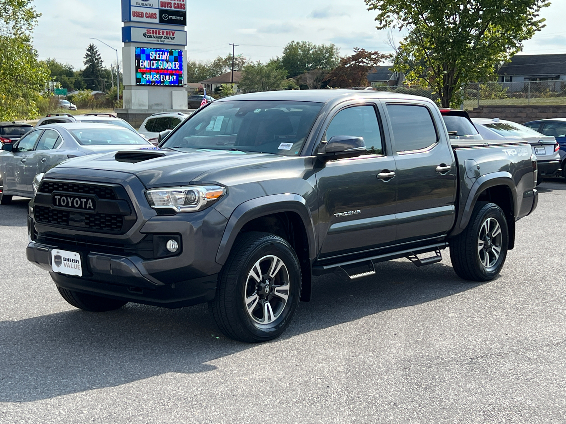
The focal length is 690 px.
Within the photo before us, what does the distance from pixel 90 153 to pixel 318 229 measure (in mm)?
7440

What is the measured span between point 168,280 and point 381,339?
176 centimetres

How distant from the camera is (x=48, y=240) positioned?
529 cm

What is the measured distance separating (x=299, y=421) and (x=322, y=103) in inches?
119

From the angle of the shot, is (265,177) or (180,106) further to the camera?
(180,106)

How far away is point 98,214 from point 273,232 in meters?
1.42

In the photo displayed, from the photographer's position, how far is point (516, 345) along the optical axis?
5.27 m

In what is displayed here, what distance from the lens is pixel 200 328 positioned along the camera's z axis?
5598 millimetres

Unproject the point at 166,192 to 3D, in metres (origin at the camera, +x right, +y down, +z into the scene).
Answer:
(-0.81, -0.13, 4.78)

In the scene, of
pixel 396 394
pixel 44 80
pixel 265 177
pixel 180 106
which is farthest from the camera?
pixel 180 106

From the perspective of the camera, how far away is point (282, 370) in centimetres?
465

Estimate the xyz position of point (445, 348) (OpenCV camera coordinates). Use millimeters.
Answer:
(1218, 1024, 5164)

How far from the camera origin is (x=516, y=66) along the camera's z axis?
7956cm

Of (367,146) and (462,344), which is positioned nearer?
(462,344)

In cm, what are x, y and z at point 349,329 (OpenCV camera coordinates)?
(54, 96, 565)

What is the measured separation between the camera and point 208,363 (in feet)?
15.6

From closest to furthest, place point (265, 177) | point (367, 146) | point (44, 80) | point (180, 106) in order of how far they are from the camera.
point (265, 177) < point (367, 146) < point (44, 80) < point (180, 106)

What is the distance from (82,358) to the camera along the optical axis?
484cm

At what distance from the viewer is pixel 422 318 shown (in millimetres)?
6000

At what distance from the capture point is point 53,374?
4.52 metres

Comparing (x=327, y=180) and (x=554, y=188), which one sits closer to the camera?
(x=327, y=180)

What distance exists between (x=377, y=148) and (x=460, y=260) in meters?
1.79

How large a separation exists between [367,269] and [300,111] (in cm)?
151
